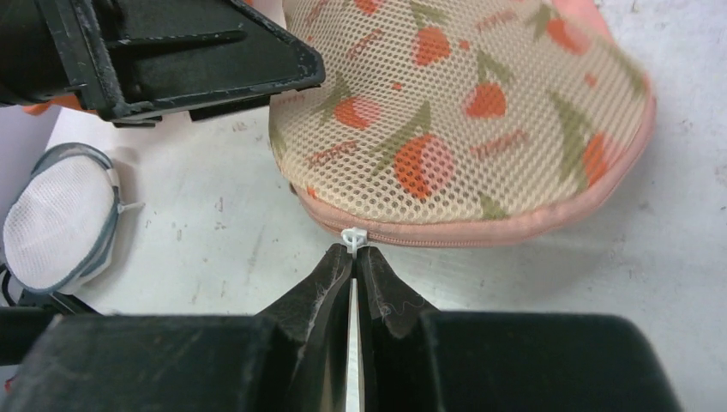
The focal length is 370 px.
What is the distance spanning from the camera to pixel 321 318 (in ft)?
0.247

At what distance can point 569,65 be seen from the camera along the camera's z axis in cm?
15.4

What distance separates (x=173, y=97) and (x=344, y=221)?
79 mm

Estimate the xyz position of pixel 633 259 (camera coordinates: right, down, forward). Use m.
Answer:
(0.136, 0.027, 0.183)

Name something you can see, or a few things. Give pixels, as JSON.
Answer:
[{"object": "zipper", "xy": [429, 243]}]

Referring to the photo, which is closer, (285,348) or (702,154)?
(285,348)

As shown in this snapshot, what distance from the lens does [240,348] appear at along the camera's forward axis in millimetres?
35

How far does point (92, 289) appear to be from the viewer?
1.393ft

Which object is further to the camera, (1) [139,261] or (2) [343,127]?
(1) [139,261]

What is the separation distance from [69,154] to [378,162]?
0.460 m

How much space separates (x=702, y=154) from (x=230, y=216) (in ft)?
1.077

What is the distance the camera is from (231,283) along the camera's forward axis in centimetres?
31.6

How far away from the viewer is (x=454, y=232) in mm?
129

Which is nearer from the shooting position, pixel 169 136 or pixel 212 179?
pixel 212 179

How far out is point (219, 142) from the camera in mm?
374

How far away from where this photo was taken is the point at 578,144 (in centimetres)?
13.6

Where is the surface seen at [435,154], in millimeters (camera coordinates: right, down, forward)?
(28, -19, 141)

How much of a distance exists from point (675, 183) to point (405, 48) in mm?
149
